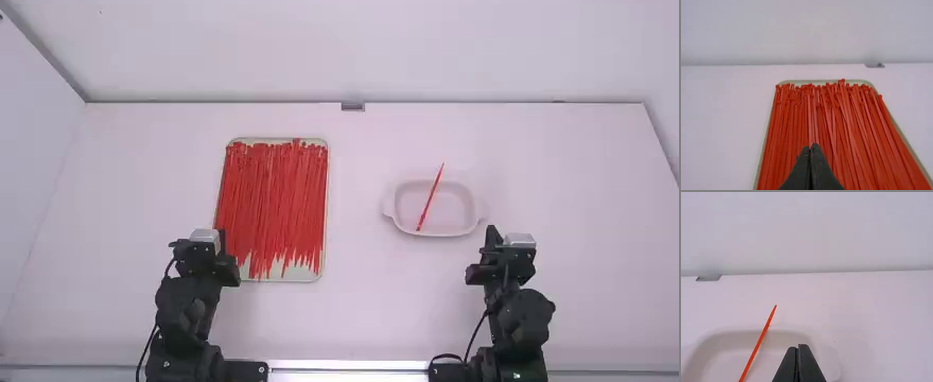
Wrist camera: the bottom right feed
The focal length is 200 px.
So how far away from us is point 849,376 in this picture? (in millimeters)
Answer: 302 millimeters.
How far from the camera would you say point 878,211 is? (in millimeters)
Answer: 522 millimeters.
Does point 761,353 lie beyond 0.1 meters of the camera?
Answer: Yes.
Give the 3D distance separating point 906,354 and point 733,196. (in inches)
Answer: 20 inches.
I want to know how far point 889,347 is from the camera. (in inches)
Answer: 14 inches.
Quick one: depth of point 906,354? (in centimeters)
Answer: 34 centimeters.
